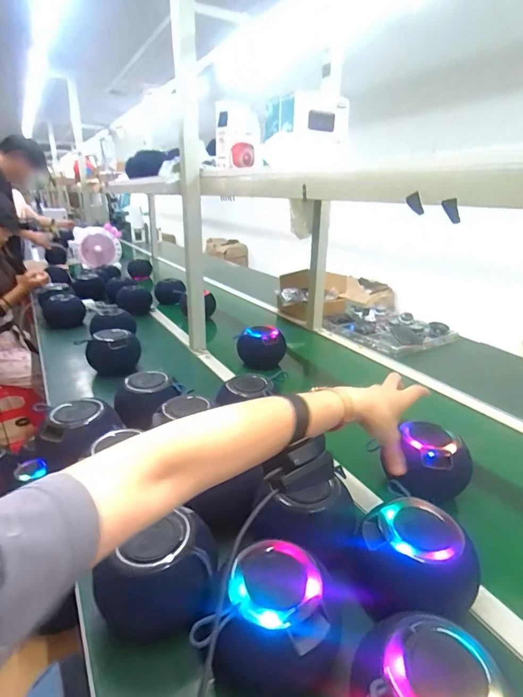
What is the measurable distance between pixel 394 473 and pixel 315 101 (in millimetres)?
895

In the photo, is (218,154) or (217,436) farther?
(218,154)

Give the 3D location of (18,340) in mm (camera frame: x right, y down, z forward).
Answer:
(-1053, -36, 1694)

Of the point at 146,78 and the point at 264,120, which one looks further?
the point at 146,78

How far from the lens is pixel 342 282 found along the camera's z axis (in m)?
1.62

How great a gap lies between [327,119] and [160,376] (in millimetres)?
781

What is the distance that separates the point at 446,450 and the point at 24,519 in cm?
55.3

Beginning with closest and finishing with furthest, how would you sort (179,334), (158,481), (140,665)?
1. (158,481)
2. (140,665)
3. (179,334)

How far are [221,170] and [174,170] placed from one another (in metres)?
0.20

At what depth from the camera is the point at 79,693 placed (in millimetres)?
595

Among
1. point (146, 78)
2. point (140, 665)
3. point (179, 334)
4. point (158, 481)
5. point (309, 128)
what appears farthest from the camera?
point (146, 78)

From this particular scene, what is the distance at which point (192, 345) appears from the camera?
1.16 metres

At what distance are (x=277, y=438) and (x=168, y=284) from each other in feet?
4.44

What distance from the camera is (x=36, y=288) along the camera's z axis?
166.5 centimetres

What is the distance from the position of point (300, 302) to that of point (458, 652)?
3.918 feet

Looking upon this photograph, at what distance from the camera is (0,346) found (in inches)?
63.88

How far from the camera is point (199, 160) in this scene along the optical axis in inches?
42.05

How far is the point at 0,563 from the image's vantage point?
0.21 m

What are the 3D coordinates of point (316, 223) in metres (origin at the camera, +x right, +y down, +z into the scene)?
(0.181, -0.411, 1.289)

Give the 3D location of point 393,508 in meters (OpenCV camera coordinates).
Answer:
(0.159, 0.192, 0.471)

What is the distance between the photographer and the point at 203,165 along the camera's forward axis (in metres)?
1.08

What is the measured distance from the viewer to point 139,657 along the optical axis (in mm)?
411

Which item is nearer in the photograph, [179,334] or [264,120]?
[264,120]
